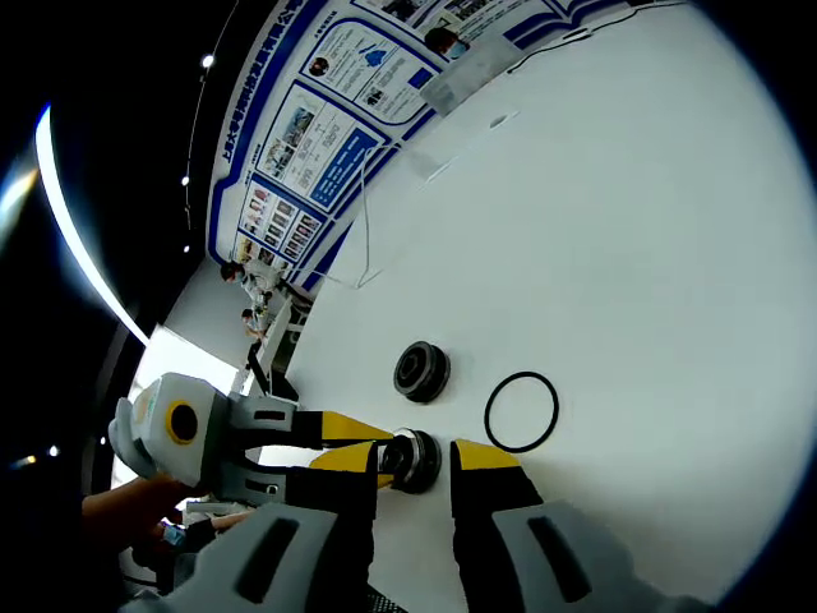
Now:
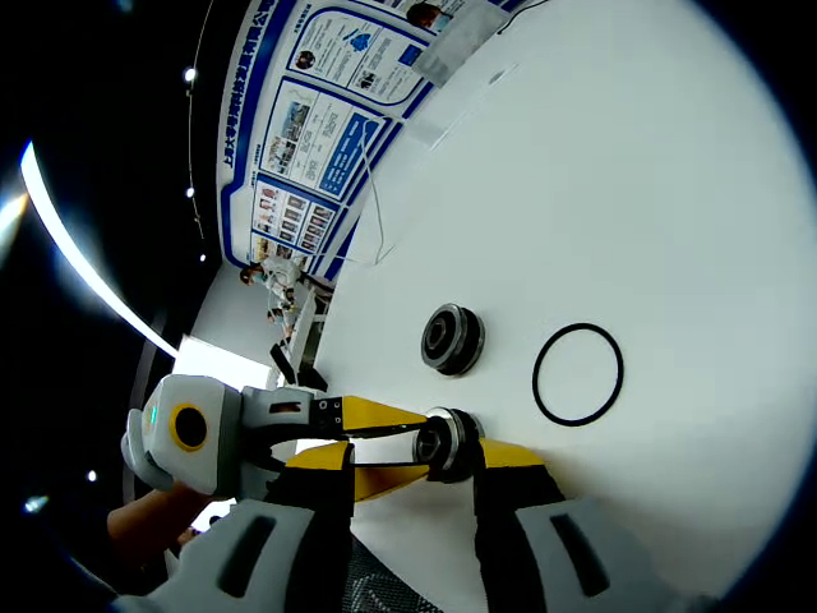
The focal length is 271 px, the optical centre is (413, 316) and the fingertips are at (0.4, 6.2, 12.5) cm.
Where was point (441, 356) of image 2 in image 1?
[410, 386]
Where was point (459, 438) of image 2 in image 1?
[420, 455]
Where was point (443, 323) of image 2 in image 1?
[415, 358]
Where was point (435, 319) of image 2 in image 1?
[409, 353]
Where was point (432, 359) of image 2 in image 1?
[402, 387]
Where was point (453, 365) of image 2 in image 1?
[420, 394]
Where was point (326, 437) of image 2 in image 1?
[303, 445]
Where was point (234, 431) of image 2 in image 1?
[219, 430]
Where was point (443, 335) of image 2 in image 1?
[415, 368]
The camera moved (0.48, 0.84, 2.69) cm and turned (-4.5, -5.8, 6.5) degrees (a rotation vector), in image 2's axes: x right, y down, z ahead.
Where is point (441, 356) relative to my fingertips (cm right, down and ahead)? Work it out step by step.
In image 1: (410, 386)
Lens distortion: small
With the camera's turn undone = (410, 386) rotated by (4.5, 5.8, -6.5) degrees = (444, 362)
Parallax in y = 362 − 356 = 6 px, too small to triangulate
Estimated depth ≈ 15.9 cm
Right of the camera = (x − centre x) × depth / focal length = (441 − 413) × 15.9 / 271 = 1.6 cm
Down from the camera = (y − centre y) × depth / focal length = (356 − 316) × 15.9 / 271 = 2.3 cm
Offset = (right, down, depth) − fingertips = (1.6, 2.3, 15.9) − (0.4, 6.2, 12.5) = (1.2, -3.9, 3.4) cm
Is that point where the fingertips would close? no
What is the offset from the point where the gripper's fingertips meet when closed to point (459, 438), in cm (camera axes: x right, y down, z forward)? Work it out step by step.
In image 1: (420, 455)
Lens distortion: too large to triangulate
Estimated depth ≈ 12.1 cm
Right of the camera ≈ 2.2 cm
Down from the camera ≈ 5.9 cm
Offset = (right, down, depth) − fingertips = (2.2, 5.9, 12.1) − (0.4, 6.2, 12.5) = (1.8, -0.3, -0.4) cm
Is that point where the fingertips would close? yes
